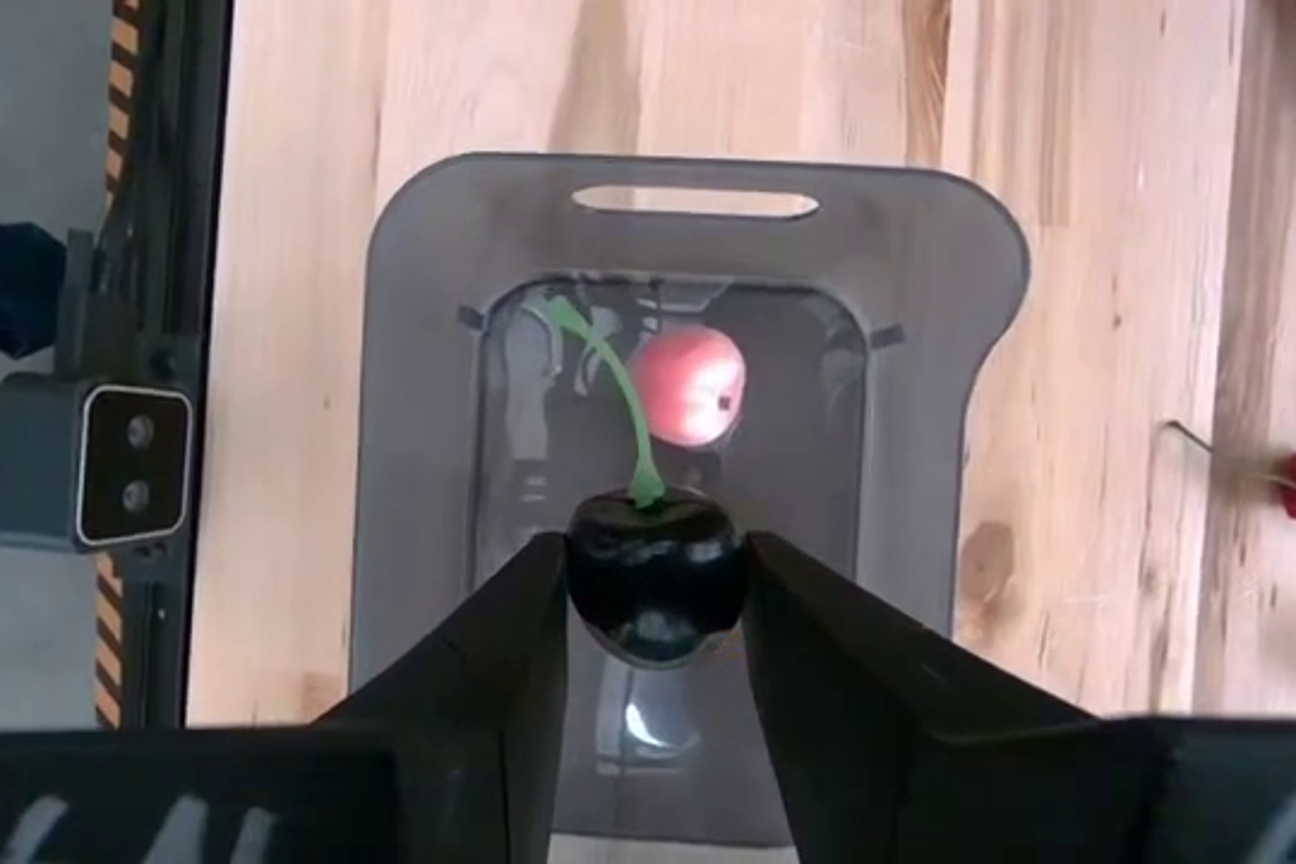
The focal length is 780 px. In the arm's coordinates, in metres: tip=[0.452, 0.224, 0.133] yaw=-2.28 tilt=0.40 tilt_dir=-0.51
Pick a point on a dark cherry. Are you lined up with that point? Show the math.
Dark cherry: at (656, 574)
Where the gripper would land: (666, 565)
Error right in the picture ~ -0.001 m
Error up in the picture ~ 0.000 m
Picture right, in the arm's axes = (cos(yaw), sin(yaw)) = (cos(-2.28), sin(-2.28)) = (-0.651, -0.759)
Picture up, in the arm's axes = (-sin(yaw), cos(yaw)) = (0.759, -0.651)
Move = error right * picture right + error up * picture up = -0.001 * (-0.651, -0.759) + 0.000 * (0.759, -0.651) = (0.001, 0.001) m
New position = tip + move = (0.452, 0.224) + (0.001, 0.001) = (0.453, 0.225) m
Length of the move = sqrt(0.001**2 + 0.001**2) = 0.001 m
Lined up (within 0.02 m)? 0.001 < 0.02, so yes
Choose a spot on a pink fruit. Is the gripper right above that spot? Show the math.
Pink fruit: at (690, 385)
Where the gripper would land: (666, 565)
Error right in the picture ~ 0.007 m
Error up in the picture ~ 0.035 m
Picture right, in the arm's axes = (cos(yaw), sin(yaw)) = (cos(-2.28), sin(-2.28)) = (-0.651, -0.759)
Picture up, in the arm's axes = (-sin(yaw), cos(yaw)) = (0.759, -0.651)
Move = error right * picture right + error up * picture up = 0.007 * (-0.651, -0.759) + 0.035 * (0.759, -0.651) = (0.022, -0.028) m
New position = tip + move = (0.452, 0.224) + (0.022, -0.028) = (0.474, 0.196) m
Length of the move = sqrt(0.022**2 + (-0.028)**2) = 0.036 m
Lined up (within 0.02 m)? 0.036 >= 0.02, so no
